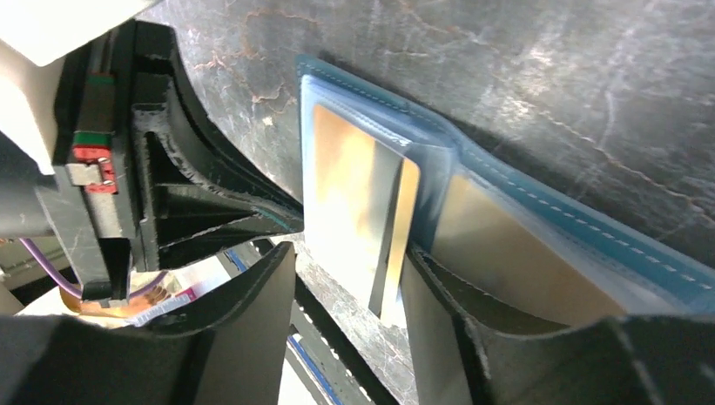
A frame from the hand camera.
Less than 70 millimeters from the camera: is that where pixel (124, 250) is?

no

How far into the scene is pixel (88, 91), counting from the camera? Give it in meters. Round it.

0.10 meters

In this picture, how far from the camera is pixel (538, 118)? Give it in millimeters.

95 millimeters

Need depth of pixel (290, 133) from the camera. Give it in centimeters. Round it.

20 centimeters

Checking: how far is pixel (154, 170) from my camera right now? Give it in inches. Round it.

5 inches

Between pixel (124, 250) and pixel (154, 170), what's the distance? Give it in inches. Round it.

2 inches

